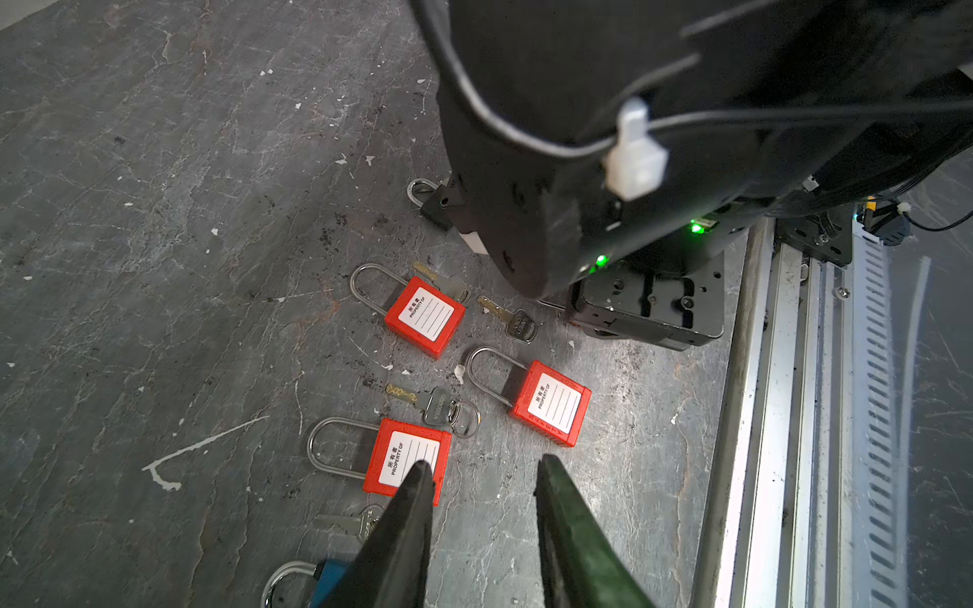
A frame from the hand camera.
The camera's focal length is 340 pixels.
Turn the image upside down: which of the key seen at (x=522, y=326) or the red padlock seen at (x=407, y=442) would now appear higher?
the red padlock

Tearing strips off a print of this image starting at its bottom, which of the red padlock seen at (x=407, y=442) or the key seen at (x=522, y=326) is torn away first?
the red padlock

